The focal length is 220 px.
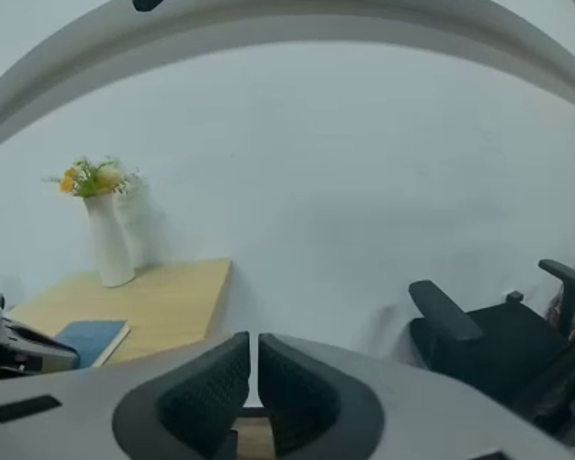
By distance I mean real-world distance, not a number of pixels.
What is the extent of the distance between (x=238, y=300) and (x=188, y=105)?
585 mm

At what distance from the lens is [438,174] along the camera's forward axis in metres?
0.60

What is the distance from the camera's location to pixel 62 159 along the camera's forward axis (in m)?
0.48

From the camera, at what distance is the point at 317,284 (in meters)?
0.63

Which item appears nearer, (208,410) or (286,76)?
(208,410)

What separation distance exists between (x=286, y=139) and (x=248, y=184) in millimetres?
154

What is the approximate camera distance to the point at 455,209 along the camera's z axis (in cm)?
62.2

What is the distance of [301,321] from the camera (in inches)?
25.77

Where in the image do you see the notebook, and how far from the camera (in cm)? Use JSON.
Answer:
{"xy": [88, 341], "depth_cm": 23.3}

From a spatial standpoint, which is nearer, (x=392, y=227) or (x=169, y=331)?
(x=169, y=331)

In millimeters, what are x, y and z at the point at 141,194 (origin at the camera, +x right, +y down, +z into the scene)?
(-423, -104, 535)

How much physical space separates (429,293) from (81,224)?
106.9 cm

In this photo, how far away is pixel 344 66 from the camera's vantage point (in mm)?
513

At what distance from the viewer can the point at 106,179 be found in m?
0.41

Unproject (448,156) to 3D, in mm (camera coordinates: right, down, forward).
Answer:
(502, -219, 587)

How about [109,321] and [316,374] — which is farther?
[109,321]

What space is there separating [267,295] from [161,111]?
62.3 centimetres

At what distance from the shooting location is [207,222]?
57.1cm
